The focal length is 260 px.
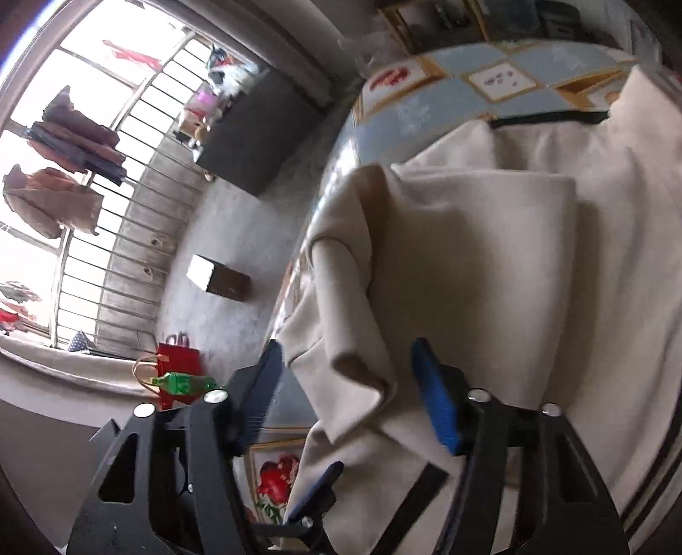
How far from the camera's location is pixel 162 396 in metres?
0.973

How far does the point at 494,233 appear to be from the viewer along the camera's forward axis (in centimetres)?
13.6

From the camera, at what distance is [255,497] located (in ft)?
0.657

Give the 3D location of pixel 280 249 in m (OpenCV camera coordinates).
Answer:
(-0.281, -0.128, 1.090)

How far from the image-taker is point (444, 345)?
13.4cm

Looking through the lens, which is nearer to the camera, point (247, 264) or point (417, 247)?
point (417, 247)

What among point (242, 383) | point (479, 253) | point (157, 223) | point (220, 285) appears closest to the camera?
point (242, 383)

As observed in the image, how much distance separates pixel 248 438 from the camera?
0.068 m

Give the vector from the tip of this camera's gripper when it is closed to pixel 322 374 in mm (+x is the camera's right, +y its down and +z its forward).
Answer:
(-17, 25, 36)

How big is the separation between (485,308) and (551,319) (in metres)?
0.039

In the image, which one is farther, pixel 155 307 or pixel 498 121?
pixel 155 307

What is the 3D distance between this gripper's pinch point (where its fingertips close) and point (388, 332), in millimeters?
32

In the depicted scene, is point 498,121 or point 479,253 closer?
point 479,253

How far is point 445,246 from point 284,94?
4.395 feet

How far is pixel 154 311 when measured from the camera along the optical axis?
2.078 metres

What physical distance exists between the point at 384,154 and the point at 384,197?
3.30 inches

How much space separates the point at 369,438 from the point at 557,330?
135mm

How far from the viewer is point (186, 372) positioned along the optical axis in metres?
1.169

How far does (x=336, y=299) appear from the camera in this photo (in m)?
0.114

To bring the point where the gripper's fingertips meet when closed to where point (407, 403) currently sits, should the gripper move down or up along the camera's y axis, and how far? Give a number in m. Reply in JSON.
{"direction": "down", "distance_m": 0.031}

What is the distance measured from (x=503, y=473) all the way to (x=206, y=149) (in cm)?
139.3

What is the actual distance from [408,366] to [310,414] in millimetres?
106

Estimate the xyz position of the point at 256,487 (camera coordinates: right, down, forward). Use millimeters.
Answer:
(-97, 223, 205)

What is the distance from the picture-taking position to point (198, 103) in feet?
3.355

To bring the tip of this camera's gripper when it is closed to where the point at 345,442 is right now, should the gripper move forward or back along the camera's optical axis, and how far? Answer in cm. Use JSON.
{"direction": "forward", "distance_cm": 3.3}

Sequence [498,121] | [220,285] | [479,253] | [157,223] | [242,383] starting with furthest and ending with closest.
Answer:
1. [157,223]
2. [220,285]
3. [498,121]
4. [479,253]
5. [242,383]

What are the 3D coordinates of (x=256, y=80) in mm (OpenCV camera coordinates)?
(-440, -970, 952)
